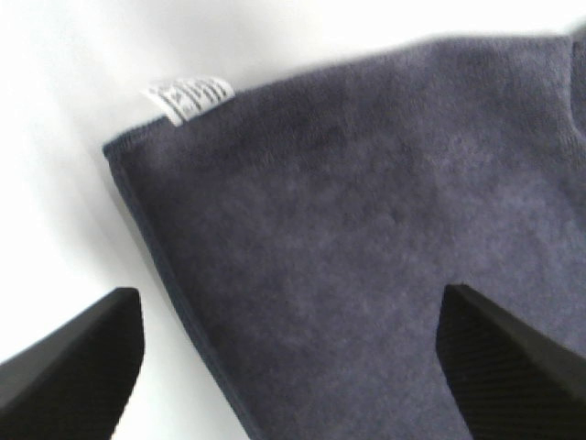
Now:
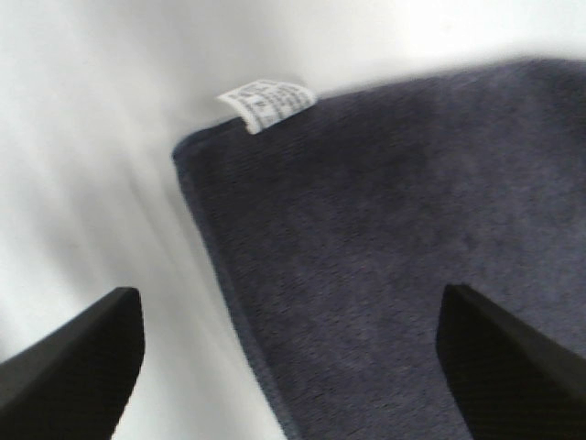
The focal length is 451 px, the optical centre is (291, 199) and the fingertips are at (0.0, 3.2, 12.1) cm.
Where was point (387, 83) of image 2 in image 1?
[299, 72]
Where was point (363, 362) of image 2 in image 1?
[305, 338]
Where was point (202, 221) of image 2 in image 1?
[140, 213]
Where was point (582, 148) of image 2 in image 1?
[497, 119]
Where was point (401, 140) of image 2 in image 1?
[320, 124]
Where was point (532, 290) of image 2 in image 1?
[463, 258]
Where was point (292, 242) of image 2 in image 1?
[227, 227]
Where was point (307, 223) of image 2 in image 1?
[240, 208]
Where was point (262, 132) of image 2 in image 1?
[185, 124]
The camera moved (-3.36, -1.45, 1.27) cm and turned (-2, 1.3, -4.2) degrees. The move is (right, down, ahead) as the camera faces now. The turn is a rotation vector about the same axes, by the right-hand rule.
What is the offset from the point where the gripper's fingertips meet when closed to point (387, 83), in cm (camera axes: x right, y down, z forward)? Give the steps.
In image 1: (299, 72)
Lens distortion: small
Without the rotation = (299, 72) rotated by (2, -1.3, 4.2) degrees = (299, 55)
Shift in x = 299 - 387 = -88 px
Pixels from centre = 299 - 291 = 8 px
Depth = (focal length × move right - pixels from centre × move ahead) / shift = (451 × (-3.36) - 8 × 1.27) / (-88) = (-1515.36 - 10.16) / (-88) = -1525.52 / (-88) = 17.3 cm
Right of the camera = (x - centre x) × depth / focal length = (387 - 291) × 17.3 / 451 = 3.7 cm
Down from the camera = (y - centre y) × depth / focal length = (83 - 199) × 17.3 / 451 = -4.4 cm
Offset = (right, down, depth) - fingertips = (3.7, -4.4, 17.3) - (0.0, 3.2, 12.1) = (3.7, -7.6, 5.2) cm
Between the fingers? no
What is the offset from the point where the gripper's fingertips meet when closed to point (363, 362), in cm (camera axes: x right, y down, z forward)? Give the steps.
In image 1: (305, 338)
Lens distortion: small
Without the rotation = (305, 338) rotated by (2, -1.3, 4.2) degrees = (285, 321)
Shift in x = 285 - 363 = -78 px
Pixels from centre = 285 - 291 = -6 px
Depth = (focal length × move right - pixels from centre × move ahead) / shift = (451 × (-3.36) - (-6) × 1.27) / (-78) = (-1515.36 - (-7.62)) / (-78) = -1507.74 / (-78) = 19.3 cm
Right of the camera = (x - centre x) × depth / focal length = (363 - 291) × 19.3 / 451 = 3.1 cm
Down from the camera = (y - centre y) × depth / focal length = (362 - 199) × 19.3 / 451 = 7.0 cm
Offset = (right, down, depth) - fingertips = (3.1, 7.0, 19.3) - (0.0, 3.2, 12.1) = (3.1, 3.8, 7.2) cm
Between the fingers? no
